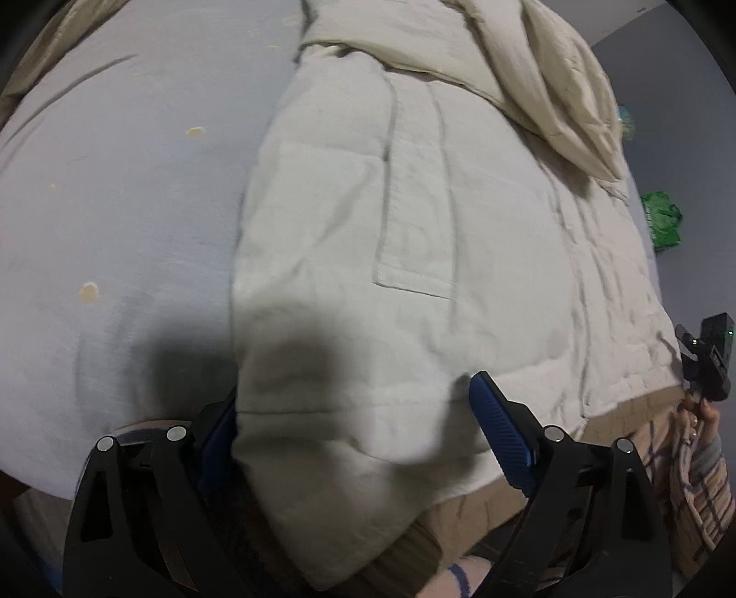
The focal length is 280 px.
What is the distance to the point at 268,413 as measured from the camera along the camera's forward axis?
0.09m

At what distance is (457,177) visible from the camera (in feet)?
0.51

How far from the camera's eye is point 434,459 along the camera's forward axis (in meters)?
0.11

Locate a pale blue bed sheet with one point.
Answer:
(115, 207)

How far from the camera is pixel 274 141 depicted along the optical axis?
0.406ft

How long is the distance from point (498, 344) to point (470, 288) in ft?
0.11

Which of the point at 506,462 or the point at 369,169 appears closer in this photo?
the point at 506,462

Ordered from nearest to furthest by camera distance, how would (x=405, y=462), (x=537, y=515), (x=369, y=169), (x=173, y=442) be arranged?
(x=537, y=515), (x=173, y=442), (x=405, y=462), (x=369, y=169)

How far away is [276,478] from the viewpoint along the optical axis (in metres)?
0.08

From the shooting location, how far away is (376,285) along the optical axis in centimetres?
12.0

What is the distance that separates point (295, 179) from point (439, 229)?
0.250 feet

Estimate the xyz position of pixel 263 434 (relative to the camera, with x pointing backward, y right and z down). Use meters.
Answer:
(-0.088, -0.037, 0.047)

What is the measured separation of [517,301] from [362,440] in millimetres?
116

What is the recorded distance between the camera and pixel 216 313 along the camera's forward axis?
4.44 inches

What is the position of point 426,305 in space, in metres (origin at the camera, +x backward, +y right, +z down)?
(-0.126, 0.026, 0.002)

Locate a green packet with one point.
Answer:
(663, 221)

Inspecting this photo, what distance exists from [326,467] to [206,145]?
0.17 metres

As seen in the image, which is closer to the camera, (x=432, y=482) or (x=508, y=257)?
(x=432, y=482)

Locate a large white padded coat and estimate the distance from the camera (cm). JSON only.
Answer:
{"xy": [414, 258], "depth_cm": 13.0}

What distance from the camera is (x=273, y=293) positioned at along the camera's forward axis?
10.6 cm
